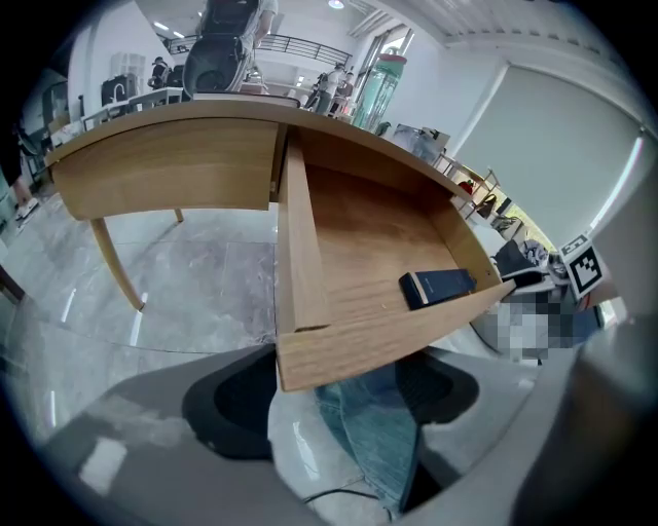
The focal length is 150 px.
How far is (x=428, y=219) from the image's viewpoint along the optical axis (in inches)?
12.23

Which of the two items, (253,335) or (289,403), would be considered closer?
(289,403)

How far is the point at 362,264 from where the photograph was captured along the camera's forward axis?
173 mm

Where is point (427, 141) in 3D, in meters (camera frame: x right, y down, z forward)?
(1.035, -1.389, 1.282)

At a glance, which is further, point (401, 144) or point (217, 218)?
point (401, 144)

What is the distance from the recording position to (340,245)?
176 mm

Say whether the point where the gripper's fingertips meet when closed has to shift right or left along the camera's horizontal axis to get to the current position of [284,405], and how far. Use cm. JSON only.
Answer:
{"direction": "left", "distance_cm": 12.7}

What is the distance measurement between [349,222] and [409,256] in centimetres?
10.2

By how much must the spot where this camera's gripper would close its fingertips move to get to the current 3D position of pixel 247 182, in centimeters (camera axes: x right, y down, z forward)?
(-11.2, -15.5, 5.0)

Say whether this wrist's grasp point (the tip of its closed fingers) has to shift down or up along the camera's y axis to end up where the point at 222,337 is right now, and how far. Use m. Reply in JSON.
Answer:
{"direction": "down", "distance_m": 0.131}

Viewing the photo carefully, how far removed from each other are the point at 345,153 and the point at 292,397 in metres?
0.531

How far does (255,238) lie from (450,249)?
2.015 ft

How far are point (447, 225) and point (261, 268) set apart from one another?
20.96 inches

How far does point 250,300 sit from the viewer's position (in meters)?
0.413

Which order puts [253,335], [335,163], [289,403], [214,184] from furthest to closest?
[253,335], [289,403], [335,163], [214,184]

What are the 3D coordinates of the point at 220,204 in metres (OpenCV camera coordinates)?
(-0.149, -0.081, 0.170)

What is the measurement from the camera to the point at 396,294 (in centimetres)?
16.9

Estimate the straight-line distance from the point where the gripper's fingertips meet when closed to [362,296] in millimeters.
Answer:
53

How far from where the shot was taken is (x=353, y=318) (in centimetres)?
13.7

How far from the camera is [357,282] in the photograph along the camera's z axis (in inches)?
6.26

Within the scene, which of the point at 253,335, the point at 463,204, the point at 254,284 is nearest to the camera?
the point at 253,335

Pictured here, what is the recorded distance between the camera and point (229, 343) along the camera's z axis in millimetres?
327

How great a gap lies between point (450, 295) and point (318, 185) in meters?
0.245

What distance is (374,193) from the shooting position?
0.874ft

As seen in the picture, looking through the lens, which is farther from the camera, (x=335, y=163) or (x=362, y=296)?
(x=335, y=163)

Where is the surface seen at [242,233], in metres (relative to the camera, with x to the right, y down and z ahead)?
(-0.357, -0.126, 0.545)
